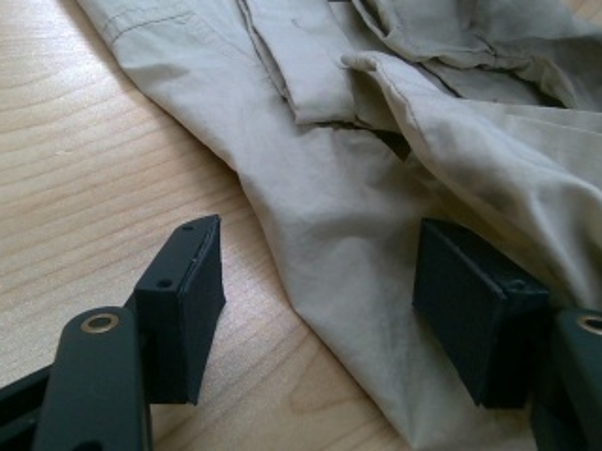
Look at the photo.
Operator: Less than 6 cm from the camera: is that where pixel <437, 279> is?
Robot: no
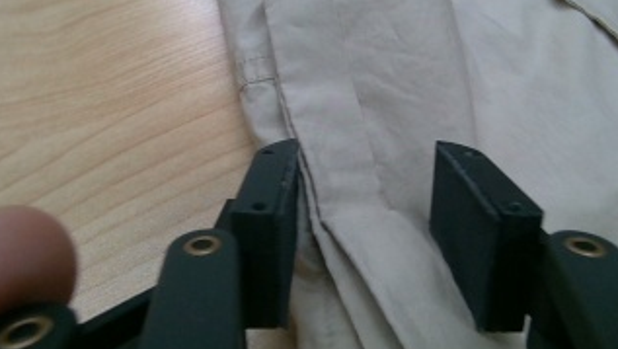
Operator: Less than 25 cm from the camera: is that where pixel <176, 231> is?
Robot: yes
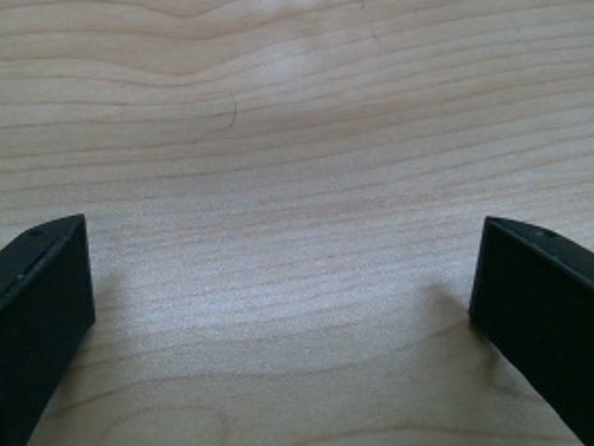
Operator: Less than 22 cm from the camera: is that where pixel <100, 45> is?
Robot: yes
